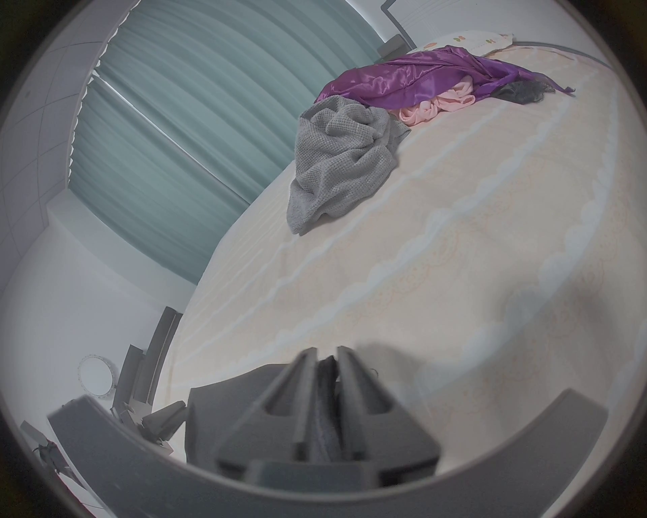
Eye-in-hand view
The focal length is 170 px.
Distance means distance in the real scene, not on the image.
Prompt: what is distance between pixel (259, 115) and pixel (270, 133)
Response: 15.9 cm.

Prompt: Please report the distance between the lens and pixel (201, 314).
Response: 47.2 cm.

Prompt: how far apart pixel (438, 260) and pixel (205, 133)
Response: 167.5 cm.

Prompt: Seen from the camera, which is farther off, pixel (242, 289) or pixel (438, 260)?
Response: Pixel (242, 289).

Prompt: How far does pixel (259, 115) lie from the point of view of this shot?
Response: 101.6 cm.

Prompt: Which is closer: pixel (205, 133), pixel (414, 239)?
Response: Pixel (414, 239).

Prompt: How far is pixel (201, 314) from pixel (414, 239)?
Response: 60.6 cm.

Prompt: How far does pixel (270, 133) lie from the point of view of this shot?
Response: 111.9 cm.

